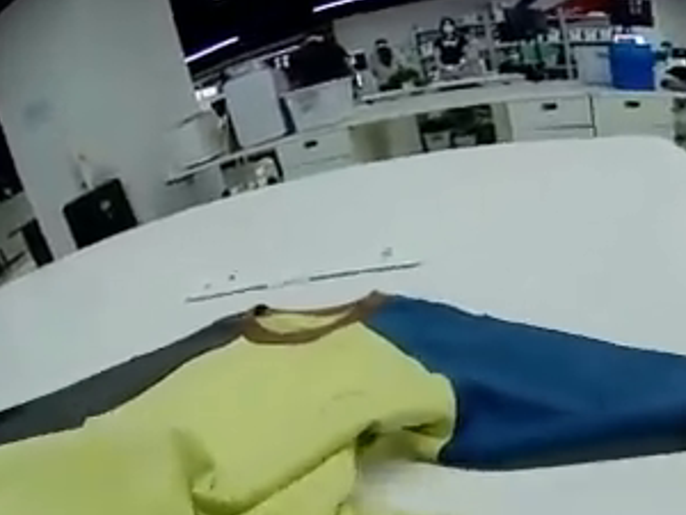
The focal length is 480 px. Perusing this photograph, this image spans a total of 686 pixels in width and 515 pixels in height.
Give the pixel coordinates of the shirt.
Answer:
(234, 472)

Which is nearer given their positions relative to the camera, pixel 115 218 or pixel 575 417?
pixel 575 417

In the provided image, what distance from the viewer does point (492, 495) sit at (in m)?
0.206

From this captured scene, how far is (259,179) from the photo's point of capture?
350.6cm

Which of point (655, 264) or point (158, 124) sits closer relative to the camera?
point (655, 264)

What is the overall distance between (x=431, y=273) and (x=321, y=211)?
0.349m

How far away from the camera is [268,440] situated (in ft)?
0.905

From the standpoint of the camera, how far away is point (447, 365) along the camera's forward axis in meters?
0.307

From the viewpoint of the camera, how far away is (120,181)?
2.692 m

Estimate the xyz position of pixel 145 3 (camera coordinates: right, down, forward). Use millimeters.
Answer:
(-1428, -1943, 2979)

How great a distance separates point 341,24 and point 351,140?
4698 mm

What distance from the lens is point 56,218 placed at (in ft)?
9.585

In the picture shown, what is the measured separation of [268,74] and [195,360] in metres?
2.286

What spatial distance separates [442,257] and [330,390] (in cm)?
22.2

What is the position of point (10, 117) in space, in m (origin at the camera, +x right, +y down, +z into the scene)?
(-2.297, -1.147, 2.718)

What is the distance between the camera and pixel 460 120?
15.930 ft

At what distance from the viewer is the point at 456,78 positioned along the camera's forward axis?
535.8 cm

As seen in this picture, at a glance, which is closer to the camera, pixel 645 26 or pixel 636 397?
pixel 636 397
